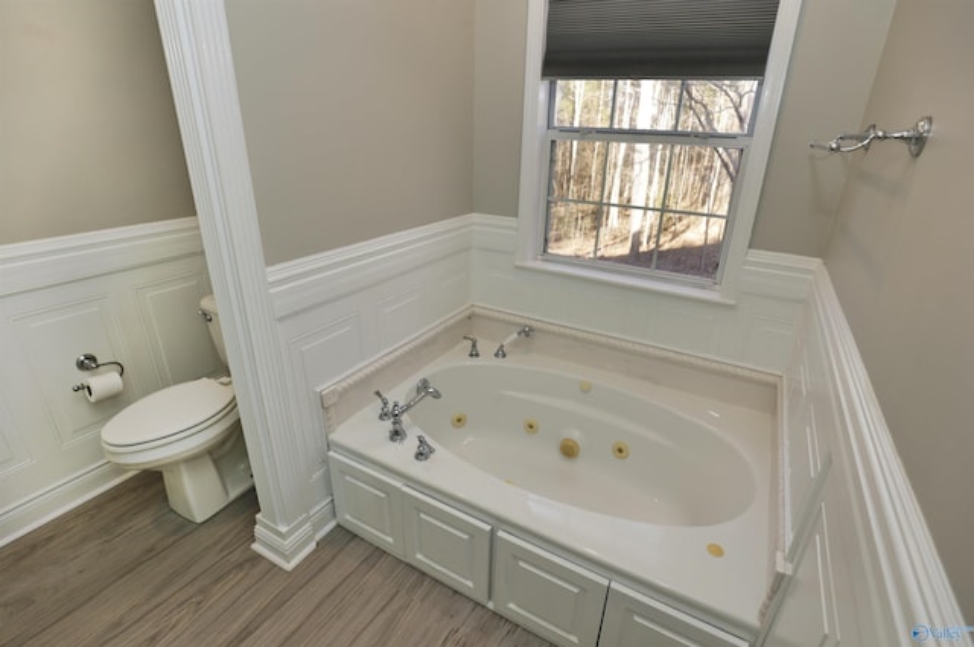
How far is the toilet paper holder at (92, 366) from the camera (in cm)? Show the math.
Endpoints: (73, 389), (124, 373)
Actual size ≈ 21.1 cm
Apparent size = √((124 - 73)² + (389 - 373)²) = 53 px
Focal length ≈ 460 px
Distance = focal length × actual size / apparent size = 460 × 21.1 / 53 = 183.1 cm
